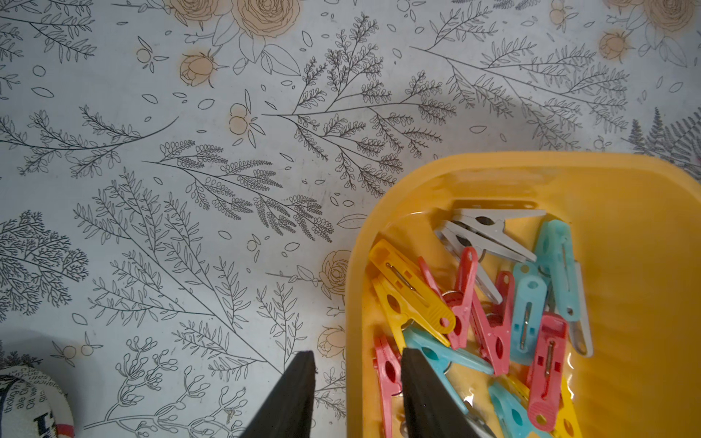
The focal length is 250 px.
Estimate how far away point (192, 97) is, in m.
0.15
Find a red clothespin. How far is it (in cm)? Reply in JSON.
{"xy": [493, 329], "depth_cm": 14.4}
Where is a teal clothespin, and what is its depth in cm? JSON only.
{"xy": [439, 354], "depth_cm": 14.3}
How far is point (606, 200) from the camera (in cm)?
12.5
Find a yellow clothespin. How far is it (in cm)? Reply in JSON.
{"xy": [566, 418], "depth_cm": 14.8}
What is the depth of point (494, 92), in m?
0.16
